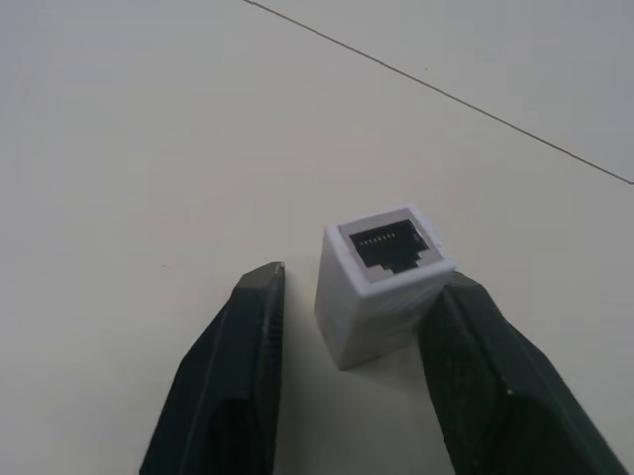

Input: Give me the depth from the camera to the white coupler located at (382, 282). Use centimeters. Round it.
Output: About 7 cm
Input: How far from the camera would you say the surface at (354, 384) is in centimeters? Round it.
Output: About 9 cm
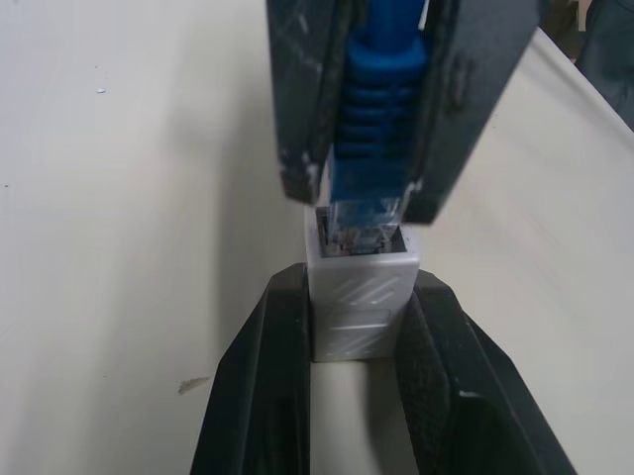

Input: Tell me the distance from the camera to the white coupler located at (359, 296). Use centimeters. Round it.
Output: About 7 cm
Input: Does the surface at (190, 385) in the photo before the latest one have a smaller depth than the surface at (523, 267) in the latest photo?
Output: Yes
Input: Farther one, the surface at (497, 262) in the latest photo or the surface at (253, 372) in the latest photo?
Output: The surface at (497, 262) in the latest photo
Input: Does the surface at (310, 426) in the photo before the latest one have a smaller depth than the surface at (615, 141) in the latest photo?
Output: Yes
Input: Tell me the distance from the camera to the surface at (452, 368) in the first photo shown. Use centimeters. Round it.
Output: About 8 cm
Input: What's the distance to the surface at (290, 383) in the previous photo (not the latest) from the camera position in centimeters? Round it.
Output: About 9 cm
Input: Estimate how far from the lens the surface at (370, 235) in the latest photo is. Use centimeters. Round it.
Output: About 7 cm
